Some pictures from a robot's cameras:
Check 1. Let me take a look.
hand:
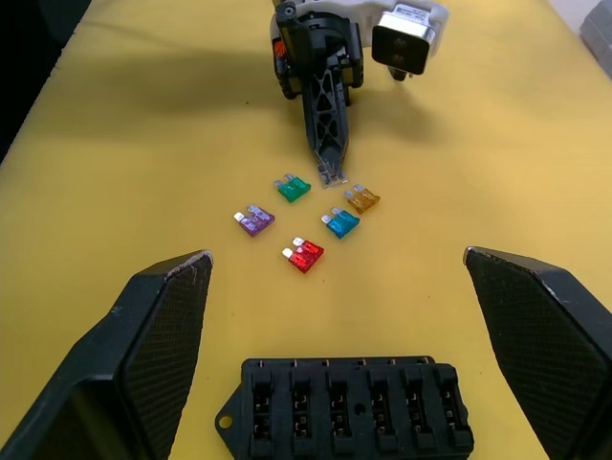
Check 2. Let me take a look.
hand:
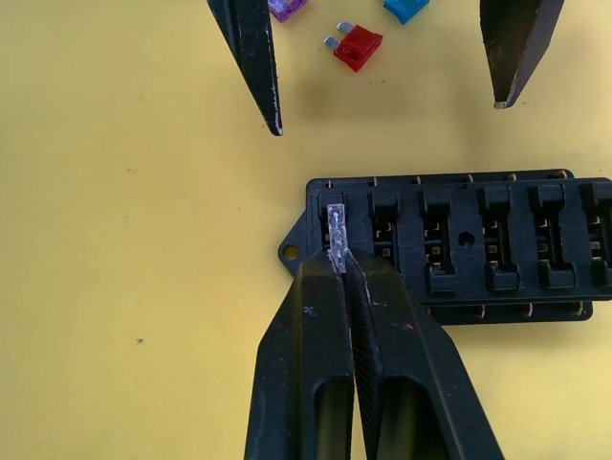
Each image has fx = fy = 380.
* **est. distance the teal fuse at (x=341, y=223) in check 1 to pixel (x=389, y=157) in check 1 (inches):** 2.8
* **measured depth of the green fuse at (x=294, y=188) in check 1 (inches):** 9.5
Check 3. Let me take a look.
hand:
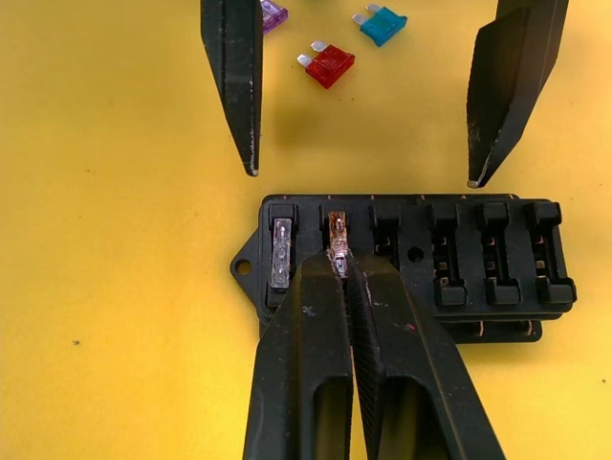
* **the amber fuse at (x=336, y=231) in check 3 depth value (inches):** 4.5
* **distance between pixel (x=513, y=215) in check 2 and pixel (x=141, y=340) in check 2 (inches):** 4.5
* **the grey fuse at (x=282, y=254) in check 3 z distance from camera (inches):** 4.5
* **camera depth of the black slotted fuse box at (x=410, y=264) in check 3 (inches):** 4.5
